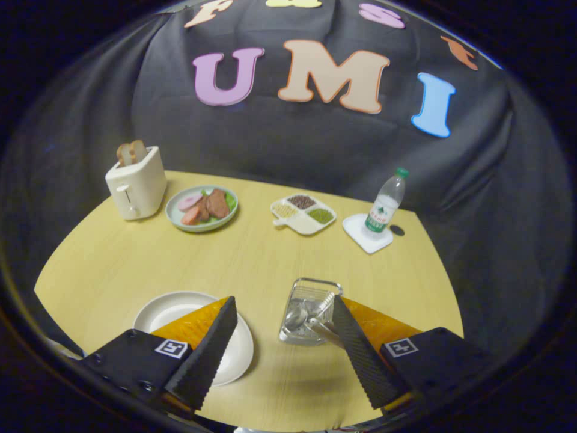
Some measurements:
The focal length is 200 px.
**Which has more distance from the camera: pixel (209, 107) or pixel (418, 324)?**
Pixel (209, 107)

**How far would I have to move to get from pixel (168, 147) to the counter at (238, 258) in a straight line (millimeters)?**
661 millimeters

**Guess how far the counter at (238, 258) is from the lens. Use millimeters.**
398 millimeters

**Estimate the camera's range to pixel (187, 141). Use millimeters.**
652 millimeters

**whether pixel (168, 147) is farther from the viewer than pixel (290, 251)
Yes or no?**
Yes

